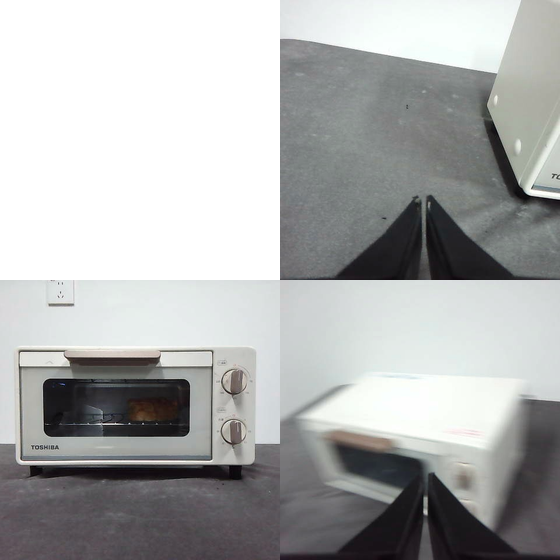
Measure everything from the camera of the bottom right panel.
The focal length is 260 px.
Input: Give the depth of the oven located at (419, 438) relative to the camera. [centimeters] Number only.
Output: 37.7
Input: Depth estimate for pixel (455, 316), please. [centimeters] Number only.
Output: 75.3
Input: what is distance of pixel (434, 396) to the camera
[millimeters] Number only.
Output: 472
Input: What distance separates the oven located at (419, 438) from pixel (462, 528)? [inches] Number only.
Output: 11.8
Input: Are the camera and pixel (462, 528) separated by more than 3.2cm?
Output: yes
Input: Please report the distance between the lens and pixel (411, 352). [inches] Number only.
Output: 35.2
